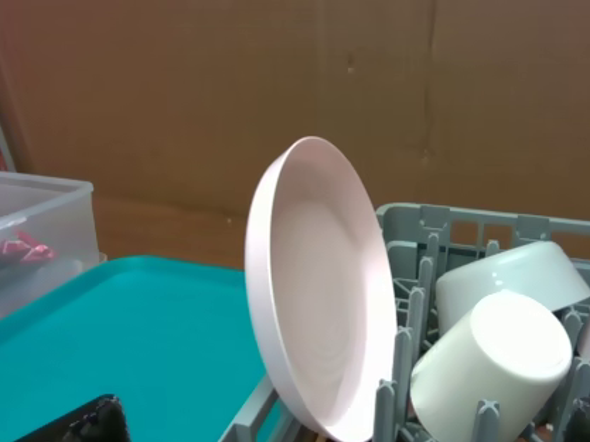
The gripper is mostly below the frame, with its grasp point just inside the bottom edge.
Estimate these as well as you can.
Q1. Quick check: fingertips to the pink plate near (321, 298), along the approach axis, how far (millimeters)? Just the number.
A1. 191

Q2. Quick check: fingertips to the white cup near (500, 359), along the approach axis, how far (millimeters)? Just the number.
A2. 115

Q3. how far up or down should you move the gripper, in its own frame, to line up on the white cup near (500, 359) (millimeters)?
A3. 72 down

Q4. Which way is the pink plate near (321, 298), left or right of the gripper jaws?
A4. left

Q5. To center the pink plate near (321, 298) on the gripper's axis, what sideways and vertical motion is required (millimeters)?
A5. 16 left, 81 down

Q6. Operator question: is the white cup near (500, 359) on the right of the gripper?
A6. Yes

